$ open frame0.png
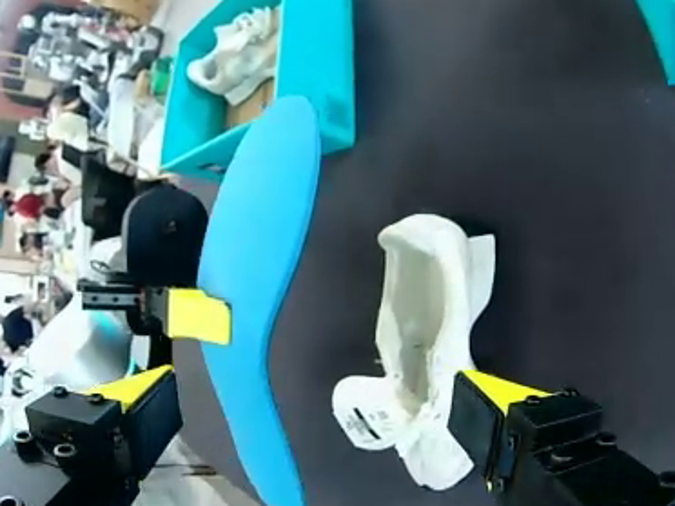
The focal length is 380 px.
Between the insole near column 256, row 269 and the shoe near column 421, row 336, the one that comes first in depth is the insole.
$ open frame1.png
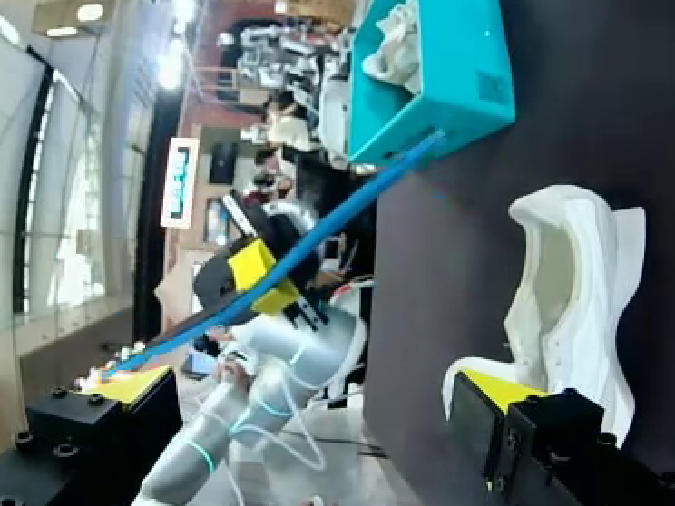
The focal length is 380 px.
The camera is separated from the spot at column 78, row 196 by 5.972 m.
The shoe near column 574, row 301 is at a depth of 0.239 m.
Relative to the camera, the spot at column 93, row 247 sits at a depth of 6.410 m.
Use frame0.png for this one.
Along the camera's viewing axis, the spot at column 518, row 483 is 0.068 m out.
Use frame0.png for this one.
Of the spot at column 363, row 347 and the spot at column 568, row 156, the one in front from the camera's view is the spot at column 568, row 156.
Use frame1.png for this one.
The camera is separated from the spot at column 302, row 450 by 1.003 m.
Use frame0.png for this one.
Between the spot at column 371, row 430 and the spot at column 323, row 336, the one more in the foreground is the spot at column 371, row 430.
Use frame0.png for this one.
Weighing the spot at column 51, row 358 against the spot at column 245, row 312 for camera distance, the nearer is the spot at column 245, row 312.
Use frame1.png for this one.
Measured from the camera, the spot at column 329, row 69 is 4.421 m away.
